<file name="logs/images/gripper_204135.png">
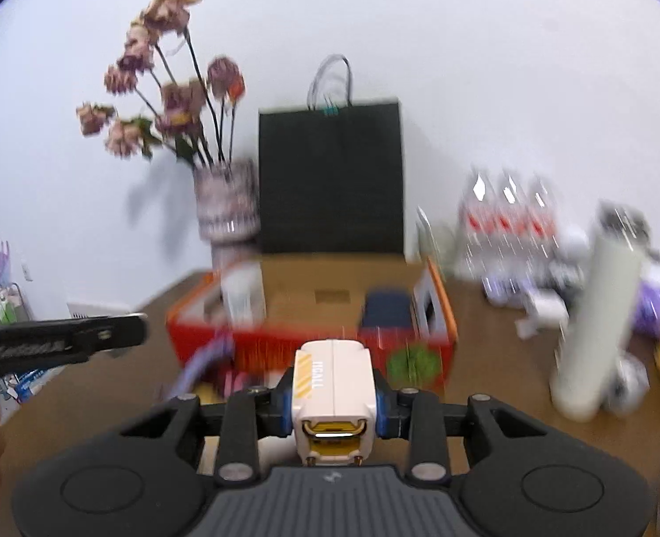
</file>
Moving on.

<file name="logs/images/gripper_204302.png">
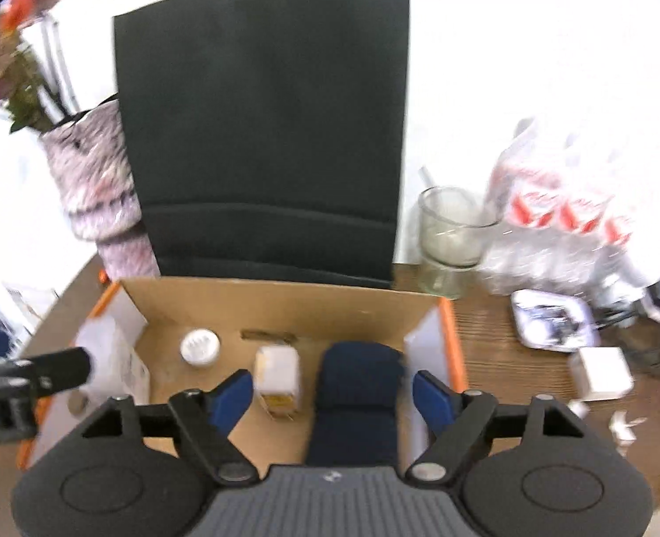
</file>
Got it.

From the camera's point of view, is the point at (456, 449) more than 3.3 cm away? yes
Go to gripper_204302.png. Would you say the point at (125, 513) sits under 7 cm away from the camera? yes
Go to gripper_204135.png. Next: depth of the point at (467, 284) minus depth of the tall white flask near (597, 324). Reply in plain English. It's 36.1 cm farther away.
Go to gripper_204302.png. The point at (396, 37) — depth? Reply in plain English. I'd say 16.1 cm.
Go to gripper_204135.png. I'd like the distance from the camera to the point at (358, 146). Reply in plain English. It's 49.6 cm away.
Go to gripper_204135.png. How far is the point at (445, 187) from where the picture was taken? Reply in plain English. The camera is 58.3 cm from the point at (445, 187).
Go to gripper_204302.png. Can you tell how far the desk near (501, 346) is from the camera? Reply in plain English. The camera is 30.3 cm from the desk near (501, 346).
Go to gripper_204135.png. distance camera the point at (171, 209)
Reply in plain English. Roughly 74.4 cm.
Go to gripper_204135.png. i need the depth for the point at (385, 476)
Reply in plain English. It's 5.1 cm away.
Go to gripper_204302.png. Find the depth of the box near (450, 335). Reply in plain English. I'd estimate 22.9 cm.
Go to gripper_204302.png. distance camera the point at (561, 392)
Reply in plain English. That's 25.3 cm.
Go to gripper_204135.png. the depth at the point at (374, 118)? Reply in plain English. 47.2 cm or so.
